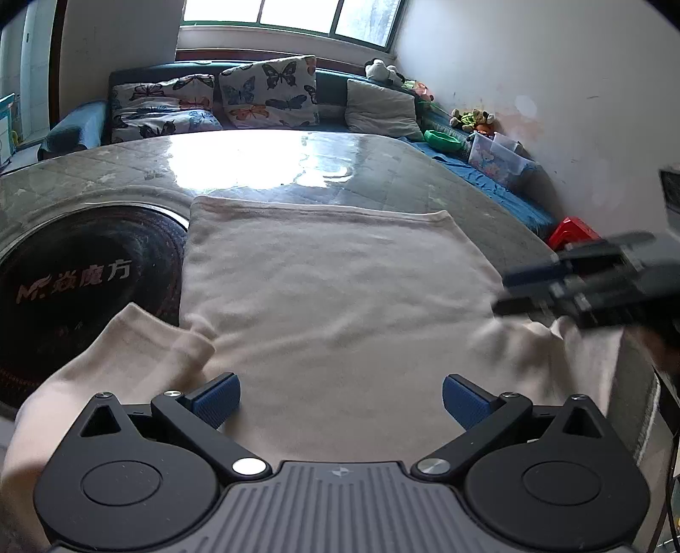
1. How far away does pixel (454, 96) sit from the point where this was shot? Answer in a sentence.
The camera is 1.96 meters from pixel (454, 96).
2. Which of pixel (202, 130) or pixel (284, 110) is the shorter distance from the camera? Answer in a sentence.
That would be pixel (202, 130).
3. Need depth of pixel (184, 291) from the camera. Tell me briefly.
About 0.19 meters.
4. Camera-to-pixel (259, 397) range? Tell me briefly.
Maybe 0.15 meters.
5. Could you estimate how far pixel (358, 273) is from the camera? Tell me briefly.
Maybe 0.24 meters.
